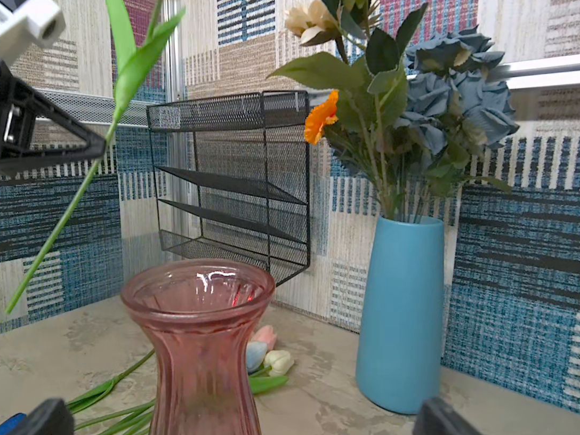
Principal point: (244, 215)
Locate the blue vase in 3D relative to the camera. Output x, y, z in inches, where the axes are x forward, y right, z down.

(16.1, 7.2, 3.8)

xyz of the orange marigold relative to the camera, in inches, axes x forward, y right, z down.

(17.8, 4.1, -4.8)

